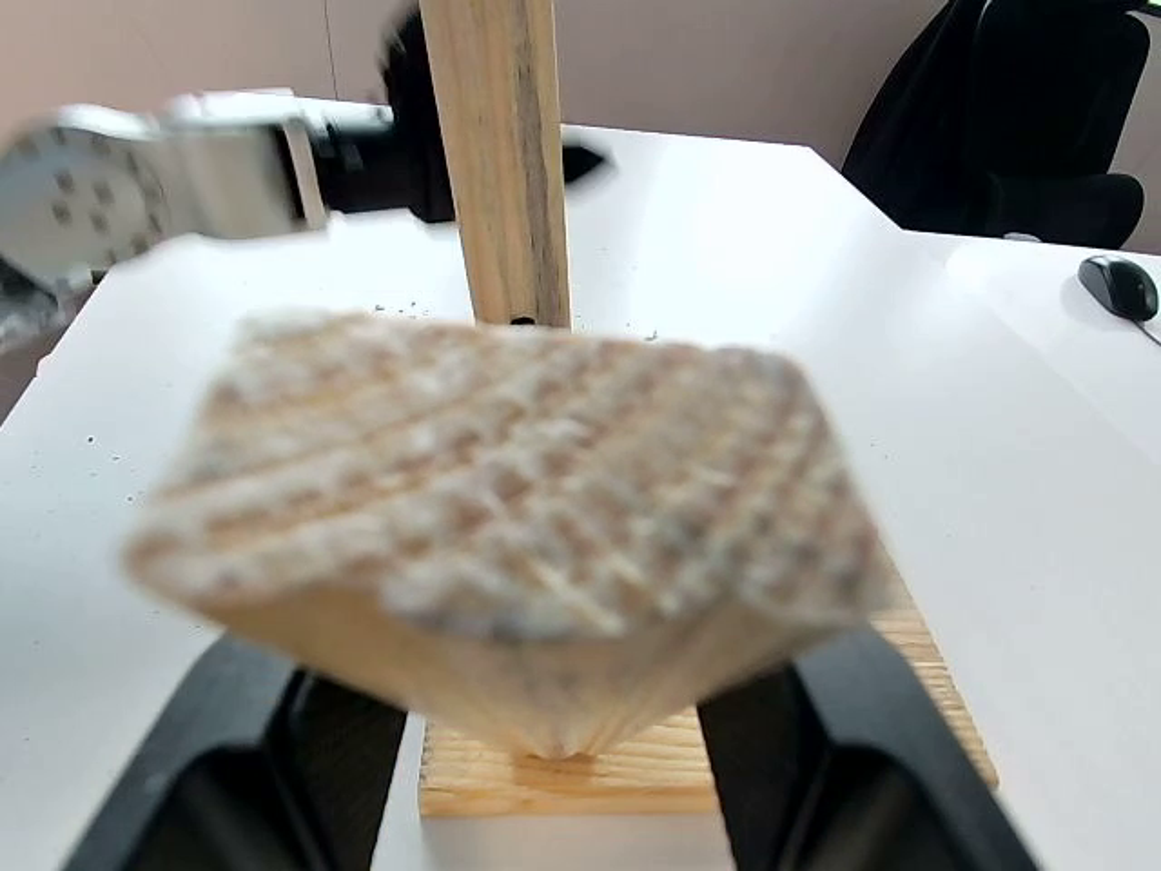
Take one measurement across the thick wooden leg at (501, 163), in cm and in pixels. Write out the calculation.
True span ~ 2.7 cm
Endpoints: (448, 167), (559, 159)
Span in pixels = sqrt((559 - 448)**2 + (167 - 159)**2) = 111 px
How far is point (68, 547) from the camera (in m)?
0.264
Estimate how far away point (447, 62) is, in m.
0.119
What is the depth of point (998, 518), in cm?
34.9
